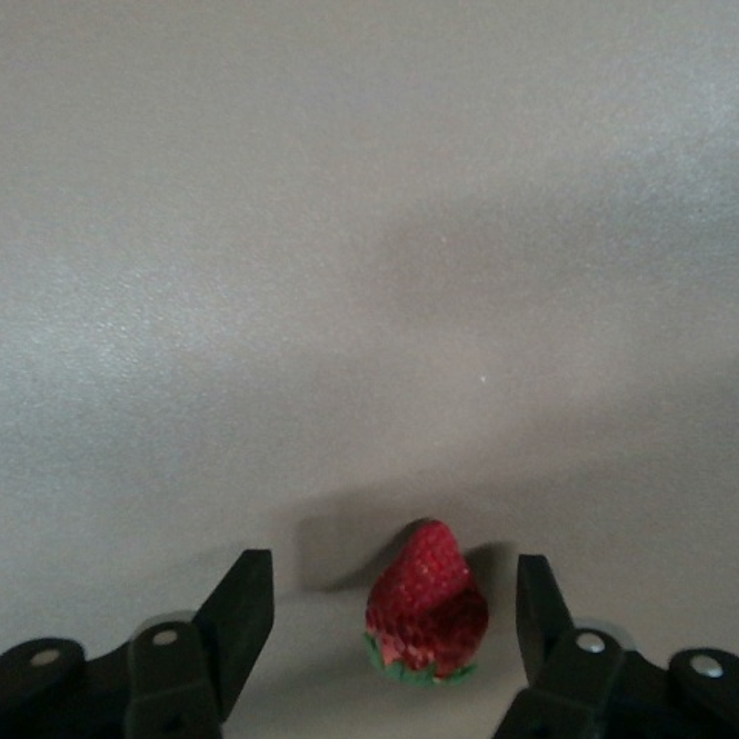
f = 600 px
Quick one: depth of the red strawberry, in cm? 14.8 cm
How broad is the red strawberry, in cm? 3.1 cm
